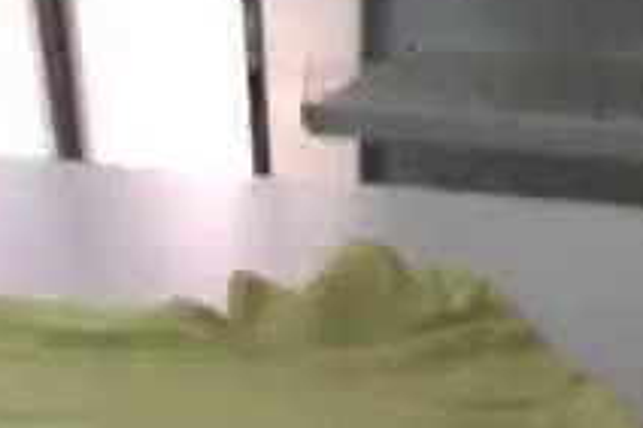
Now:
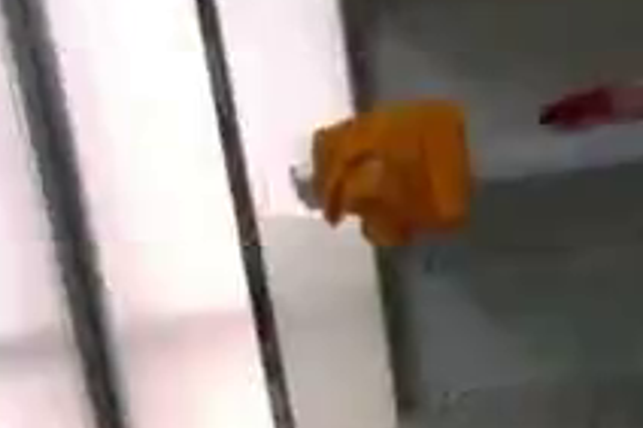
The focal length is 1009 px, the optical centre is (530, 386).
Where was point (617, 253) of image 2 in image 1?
out of view
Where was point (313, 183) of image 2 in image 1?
out of view
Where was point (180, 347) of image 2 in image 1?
out of view
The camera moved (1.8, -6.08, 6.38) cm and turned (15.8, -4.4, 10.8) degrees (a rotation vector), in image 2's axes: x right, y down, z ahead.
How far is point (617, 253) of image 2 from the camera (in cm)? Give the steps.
Same point in image 1: out of view, so can't triangulate
Depth by eye ≈ 149.9 cm
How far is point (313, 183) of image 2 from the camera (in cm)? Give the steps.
Same point in image 1: out of view, so can't triangulate
Depth by eye ≈ 121.6 cm
